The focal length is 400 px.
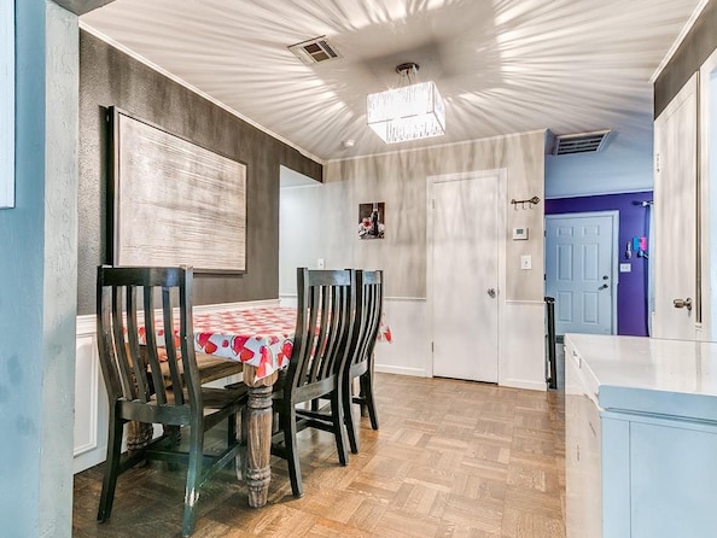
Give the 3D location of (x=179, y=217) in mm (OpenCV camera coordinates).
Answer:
(-1150, -329, 2560)

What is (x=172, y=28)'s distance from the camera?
2.01 meters

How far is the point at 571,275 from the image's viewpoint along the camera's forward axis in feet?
19.8

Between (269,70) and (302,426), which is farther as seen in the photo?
(269,70)

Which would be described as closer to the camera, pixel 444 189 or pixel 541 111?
pixel 541 111

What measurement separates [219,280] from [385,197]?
1.92 meters

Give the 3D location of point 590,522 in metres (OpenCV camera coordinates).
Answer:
(0.44, 0.49, 0.79)

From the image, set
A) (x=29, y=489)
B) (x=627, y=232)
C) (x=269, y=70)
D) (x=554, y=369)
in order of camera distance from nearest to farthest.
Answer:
(x=29, y=489) < (x=269, y=70) < (x=554, y=369) < (x=627, y=232)

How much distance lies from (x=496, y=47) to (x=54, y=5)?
6.47 feet

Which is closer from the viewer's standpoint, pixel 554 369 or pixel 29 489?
pixel 29 489

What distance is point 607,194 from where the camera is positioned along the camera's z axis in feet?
19.2

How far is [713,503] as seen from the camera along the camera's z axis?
616 millimetres

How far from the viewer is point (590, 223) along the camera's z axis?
5952 mm

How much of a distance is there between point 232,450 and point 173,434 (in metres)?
0.42

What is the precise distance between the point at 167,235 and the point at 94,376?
89 cm

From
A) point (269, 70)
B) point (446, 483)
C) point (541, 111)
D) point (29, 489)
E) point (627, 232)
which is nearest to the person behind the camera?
point (29, 489)

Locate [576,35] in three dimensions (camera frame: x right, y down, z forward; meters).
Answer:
(1.11, -1.19, 2.08)

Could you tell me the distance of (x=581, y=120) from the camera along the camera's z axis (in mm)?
3228

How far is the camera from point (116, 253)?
214cm

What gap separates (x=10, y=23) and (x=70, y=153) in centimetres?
46

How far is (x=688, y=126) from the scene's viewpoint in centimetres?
200

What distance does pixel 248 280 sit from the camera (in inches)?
128

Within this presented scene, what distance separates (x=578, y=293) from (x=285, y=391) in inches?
217
